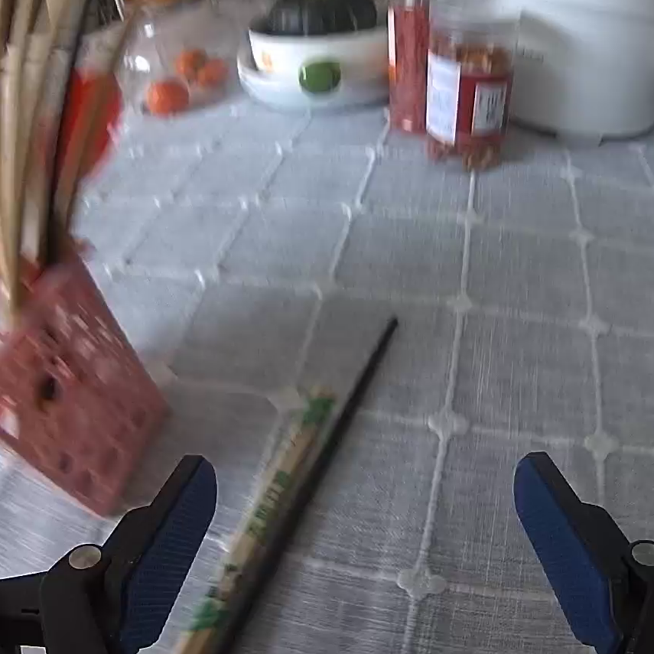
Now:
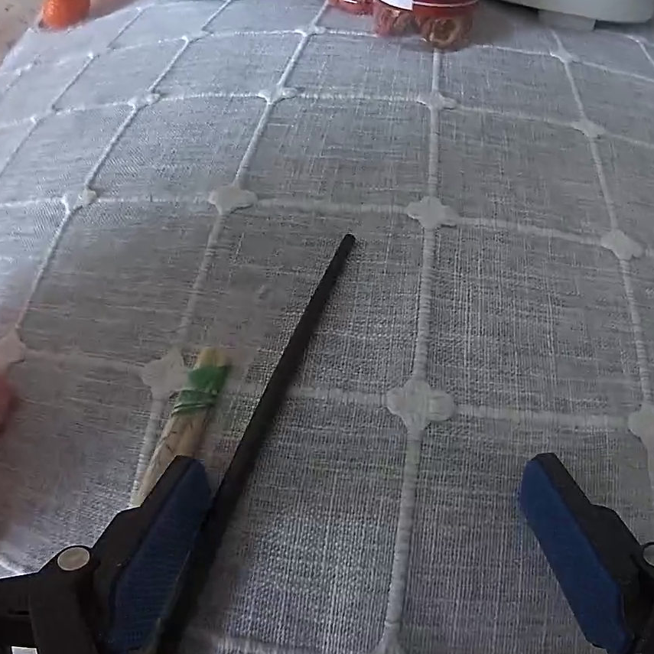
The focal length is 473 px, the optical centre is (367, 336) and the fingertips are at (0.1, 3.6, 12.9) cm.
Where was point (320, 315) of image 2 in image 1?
[379, 366]
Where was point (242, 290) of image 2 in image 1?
[338, 350]
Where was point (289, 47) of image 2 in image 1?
[362, 167]
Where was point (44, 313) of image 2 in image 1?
[190, 354]
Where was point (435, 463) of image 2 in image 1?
[455, 459]
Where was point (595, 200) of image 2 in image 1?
[579, 292]
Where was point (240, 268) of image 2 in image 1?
[335, 335]
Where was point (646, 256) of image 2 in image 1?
[612, 333]
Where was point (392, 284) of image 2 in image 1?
[434, 351]
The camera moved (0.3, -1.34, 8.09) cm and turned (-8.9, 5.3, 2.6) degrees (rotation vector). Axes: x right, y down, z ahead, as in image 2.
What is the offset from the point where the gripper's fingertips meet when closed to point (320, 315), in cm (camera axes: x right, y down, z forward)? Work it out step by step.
In image 1: (379, 366)
Lens distortion: small
With the camera's turn undone = (379, 366) rotated by (8.9, -5.3, -2.6) degrees = (335, 293)
Disparity in y = 293 − 315 = -22 px
Pixels from centre = 293 − 336 = -43 px
Depth = (focal length × move down − pixels from centre × move ahead) ÷ disparity = (473 × (-1.34) − (-43) × 8.09) ÷ (-22) = (-633.82 − (-347.87)) ÷ (-22) = -285.95 ÷ (-22) = 13.0 cm
Right of the camera = (x − centre x) × depth ÷ focal length = (320 − 367) × 13.0 ÷ 473 = -1.3 cm
Down from the camera = (y − centre y) × depth ÷ focal length = (315 − 336) × 13.0 ÷ 473 = -0.6 cm
From the fingertips = (right, down, depth) − fingertips = (-1.3, -0.6, 13.0) − (0.1, 3.6, 12.9) = (-1.4, -4.2, 0.1) cm
Between the fingers? no
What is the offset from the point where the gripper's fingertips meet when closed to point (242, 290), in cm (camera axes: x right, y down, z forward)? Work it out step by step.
In image 1: (338, 350)
Lens distortion: small
With the camera's turn undone = (338, 350) rotated by (8.9, -5.3, -2.6) degrees = (292, 278)
Disparity in x = 292 − 242 = 50 px
Pixels from centre = 292 − 367 = -75 px
Depth = (focal length × move right − pixels from centre × move ahead) ÷ disparity = (473 × 0.3 − (-75) × 8.09) ÷ 50 = (141.9 − (-606.75)) ÷ 50 = 748.65 ÷ 50 = 15.0 cm
Right of the camera = (x − centre x) × depth ÷ focal length = (242 − 367) × 15.0 ÷ 473 = -4.0 cm
Down from the camera = (y − centre y) × depth ÷ focal length = (290 − 336) × 15.0 ÷ 473 = -1.5 cm
From the fingertips = (right, down, depth) − fingertips = (-4.0, -1.5, 15.0) − (0.1, 3.6, 12.9) = (-4.1, -5.1, 2.1) cm
Between the fingers? no
